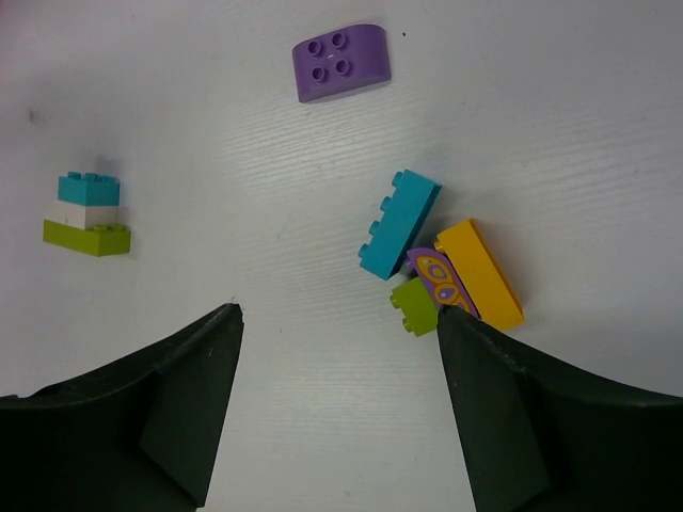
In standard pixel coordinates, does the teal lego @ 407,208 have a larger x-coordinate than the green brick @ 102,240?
yes
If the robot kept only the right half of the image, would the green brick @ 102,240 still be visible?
no
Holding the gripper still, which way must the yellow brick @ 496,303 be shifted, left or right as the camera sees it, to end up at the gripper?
left
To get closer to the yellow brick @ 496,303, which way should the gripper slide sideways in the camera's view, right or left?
right
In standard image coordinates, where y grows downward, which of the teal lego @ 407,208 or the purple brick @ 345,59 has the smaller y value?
the purple brick
